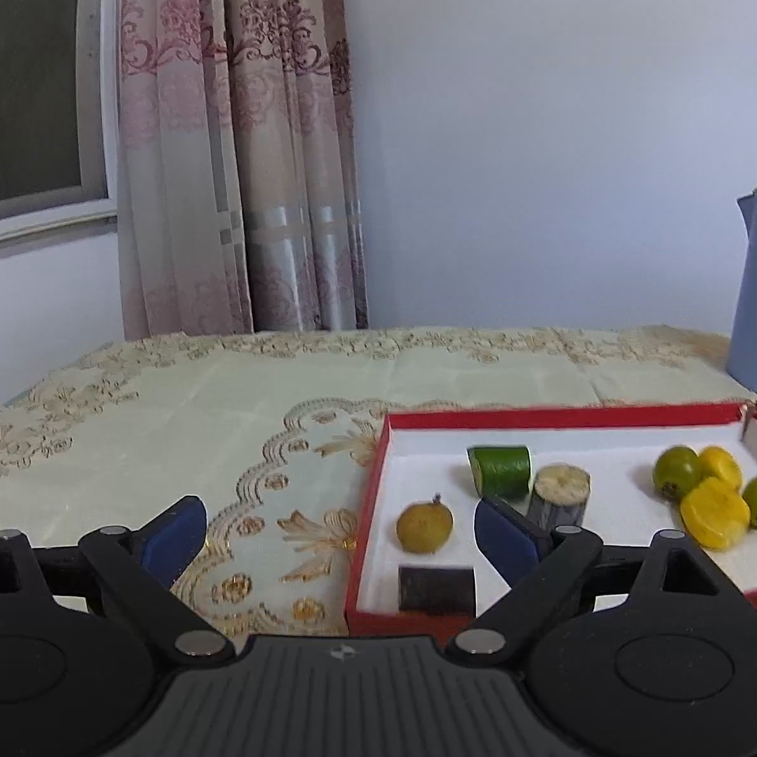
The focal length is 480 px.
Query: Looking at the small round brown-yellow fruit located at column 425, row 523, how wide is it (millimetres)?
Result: 31
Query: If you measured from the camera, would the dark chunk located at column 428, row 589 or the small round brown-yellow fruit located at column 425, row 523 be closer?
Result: dark chunk
